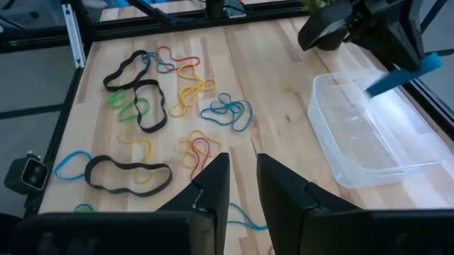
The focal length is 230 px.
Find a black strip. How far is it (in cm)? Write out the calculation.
Pixel: (103, 158)
Edge pixels: (85, 171), (170, 182)
Span in pixels = sqrt((170 - 85)^2 + (182 - 171)^2) = 86 px
Physical span ≈ 15.2 cm
Distance = focal length * physical span / span in pixels = 230 * 15.2 / 86 = 40.7 cm
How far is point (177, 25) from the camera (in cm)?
65.6
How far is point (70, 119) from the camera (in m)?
0.47
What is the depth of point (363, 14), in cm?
23.6
